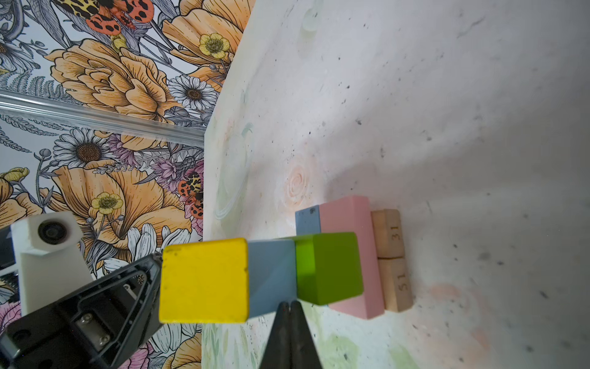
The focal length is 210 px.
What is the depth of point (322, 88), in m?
0.186
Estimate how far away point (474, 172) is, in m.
0.093
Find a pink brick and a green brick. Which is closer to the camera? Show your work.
Pink brick: at (345, 214), depth ≈ 11.7 cm
Green brick: at (328, 260), depth ≈ 9.6 cm
Depths: 9.6 < 11.7
Closer to the camera: green brick
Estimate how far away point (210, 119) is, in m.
0.638
